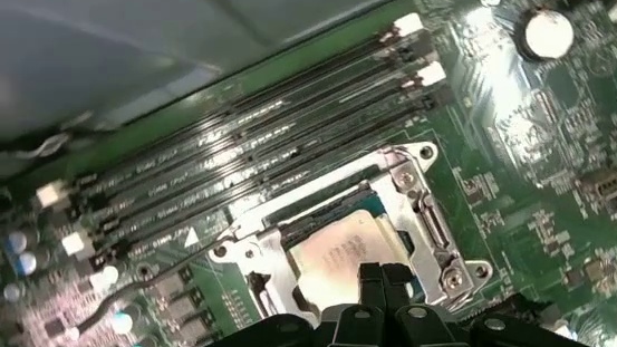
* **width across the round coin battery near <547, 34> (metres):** 0.024
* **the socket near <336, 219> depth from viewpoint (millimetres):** 178
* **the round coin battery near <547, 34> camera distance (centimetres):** 18.0
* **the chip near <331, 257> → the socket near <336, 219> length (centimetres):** 1.5
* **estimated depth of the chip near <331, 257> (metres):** 0.176
